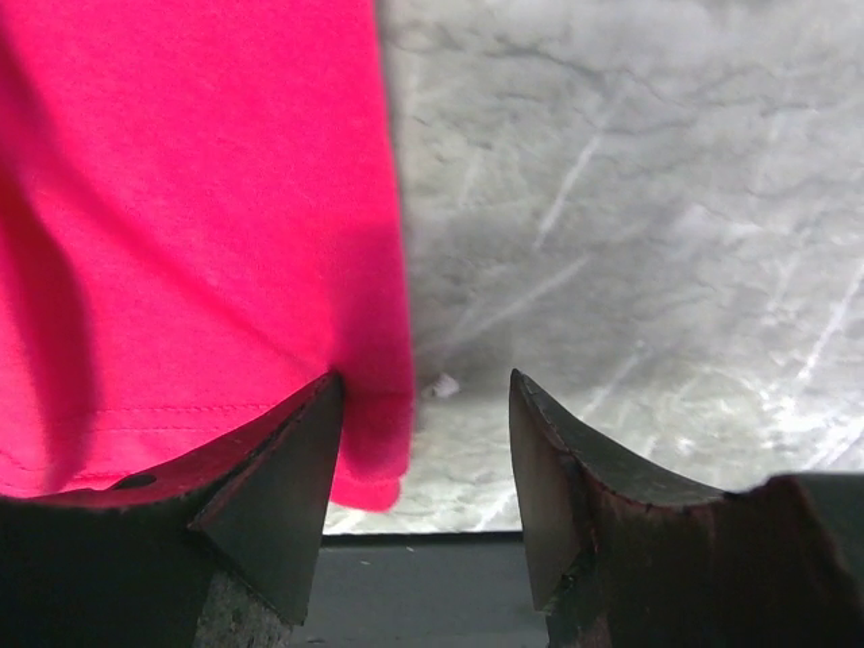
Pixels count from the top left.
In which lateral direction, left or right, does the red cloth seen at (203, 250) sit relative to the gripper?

Left.

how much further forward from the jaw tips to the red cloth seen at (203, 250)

~0.011 m.

